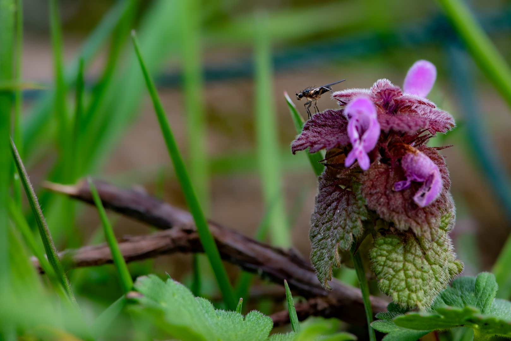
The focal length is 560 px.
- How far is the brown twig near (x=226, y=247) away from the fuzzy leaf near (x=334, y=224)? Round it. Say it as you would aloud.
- two centimetres
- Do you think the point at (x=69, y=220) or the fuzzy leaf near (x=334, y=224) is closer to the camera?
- the fuzzy leaf near (x=334, y=224)
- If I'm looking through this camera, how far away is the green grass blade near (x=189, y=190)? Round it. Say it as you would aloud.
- seven centimetres
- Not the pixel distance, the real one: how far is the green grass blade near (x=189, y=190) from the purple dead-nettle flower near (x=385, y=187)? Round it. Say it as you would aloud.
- three centimetres
